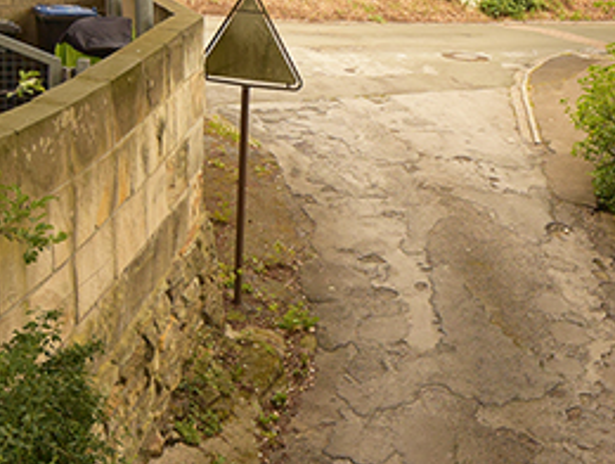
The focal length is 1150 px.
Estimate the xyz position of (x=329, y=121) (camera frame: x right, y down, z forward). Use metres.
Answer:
(0.29, -1.40, 14.66)

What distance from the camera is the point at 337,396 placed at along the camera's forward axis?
906cm

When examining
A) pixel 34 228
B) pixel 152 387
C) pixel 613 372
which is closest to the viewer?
pixel 34 228

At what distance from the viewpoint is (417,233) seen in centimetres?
1170

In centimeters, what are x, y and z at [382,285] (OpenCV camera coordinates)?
(69, 49, 1070)

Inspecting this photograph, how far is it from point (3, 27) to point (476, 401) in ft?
15.5

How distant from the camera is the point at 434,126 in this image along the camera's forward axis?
14.7 meters

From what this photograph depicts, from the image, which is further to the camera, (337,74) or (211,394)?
(337,74)

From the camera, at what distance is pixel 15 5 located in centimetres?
1085

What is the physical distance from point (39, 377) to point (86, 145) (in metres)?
1.65

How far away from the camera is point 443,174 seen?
1315 cm

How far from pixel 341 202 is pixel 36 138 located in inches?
277

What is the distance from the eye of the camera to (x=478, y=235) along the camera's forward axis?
11704 mm

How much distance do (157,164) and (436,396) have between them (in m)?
2.88

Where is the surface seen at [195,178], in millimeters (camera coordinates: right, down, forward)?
(-869, -423, 9236)

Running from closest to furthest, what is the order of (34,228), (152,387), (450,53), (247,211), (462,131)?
(34,228) → (152,387) → (247,211) → (462,131) → (450,53)

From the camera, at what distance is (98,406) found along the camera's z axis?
5.70 m

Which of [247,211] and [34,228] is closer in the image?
[34,228]

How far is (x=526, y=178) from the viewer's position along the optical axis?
1330cm

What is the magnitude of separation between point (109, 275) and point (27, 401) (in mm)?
1997

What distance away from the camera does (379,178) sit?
13.0 m

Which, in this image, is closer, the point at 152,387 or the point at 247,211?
the point at 152,387

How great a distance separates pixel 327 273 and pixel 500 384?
239 centimetres
